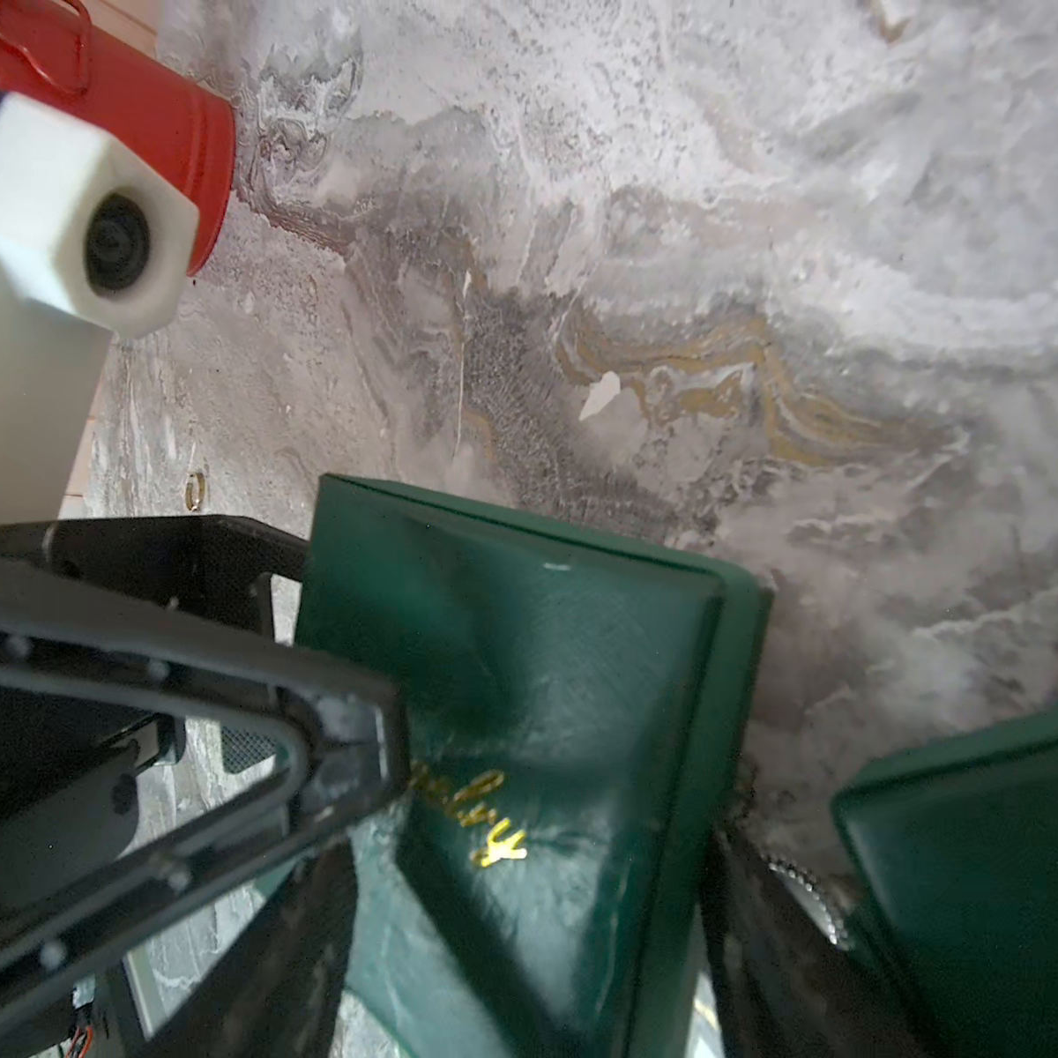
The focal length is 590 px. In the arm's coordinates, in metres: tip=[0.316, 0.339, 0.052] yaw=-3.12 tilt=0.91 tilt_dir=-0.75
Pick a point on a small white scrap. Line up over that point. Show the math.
Small white scrap: pixel (605, 391)
Spot straight below the gripper: (536, 859)
Gap right in the picture ≈ -0.012 m, ignoring height (the point only appears right of the landing spot because of the viewpoint)
Gap up in the picture ≈ 0.084 m
Picture right, in the arm's axes = (cos(yaw), sin(yaw)) = (cos(-3.12), sin(-3.12)) = (-1.000, -0.022)
Picture up, in the arm's axes = (-sin(yaw), cos(yaw)) = (0.022, -1.000)
Move = gap right · picture right + gap up · picture up = -0.012 · (-1.000, -0.022) + 0.084 · (0.022, -1.000) = (0.014, -0.084) m
Goal = tip + move = (0.316, 0.339) + (0.014, -0.084) = (0.330, 0.255) m
Distance to move = √(0.014² + (-0.084)²) = 0.085 m
Lined up to begin with (within 0.02 m)? 0.085 ≥ 0.02, so no
